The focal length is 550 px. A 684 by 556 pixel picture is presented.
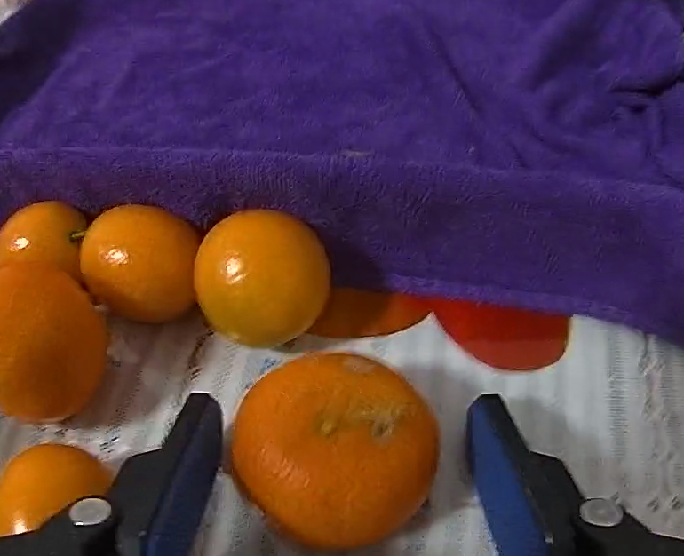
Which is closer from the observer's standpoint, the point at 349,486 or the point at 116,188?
the point at 349,486

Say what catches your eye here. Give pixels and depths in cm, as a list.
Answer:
- desk [642,417]: 12.1 cm
- rumpled purple towel [331,106]: 20.2 cm

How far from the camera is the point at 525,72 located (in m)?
0.200

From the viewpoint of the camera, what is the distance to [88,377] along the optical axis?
0.403 ft

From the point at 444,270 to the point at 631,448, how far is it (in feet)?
0.221

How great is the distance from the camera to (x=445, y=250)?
139 mm

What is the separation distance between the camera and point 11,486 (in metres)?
0.096

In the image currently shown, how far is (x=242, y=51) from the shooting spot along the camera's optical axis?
23.8 cm

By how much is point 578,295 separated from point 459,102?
0.093m

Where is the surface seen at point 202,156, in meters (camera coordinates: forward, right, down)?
(0.137, -0.036, -0.031)

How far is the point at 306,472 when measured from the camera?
97 millimetres

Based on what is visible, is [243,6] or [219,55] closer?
[219,55]

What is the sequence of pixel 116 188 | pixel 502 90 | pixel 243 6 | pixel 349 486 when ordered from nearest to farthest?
pixel 349 486 → pixel 116 188 → pixel 502 90 → pixel 243 6

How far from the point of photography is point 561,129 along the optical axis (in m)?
0.181

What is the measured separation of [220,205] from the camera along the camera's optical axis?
0.464ft

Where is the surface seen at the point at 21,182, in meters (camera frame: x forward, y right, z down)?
(0.151, -0.102, -0.030)

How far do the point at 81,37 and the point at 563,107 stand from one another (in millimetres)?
263

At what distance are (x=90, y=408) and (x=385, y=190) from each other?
0.098m
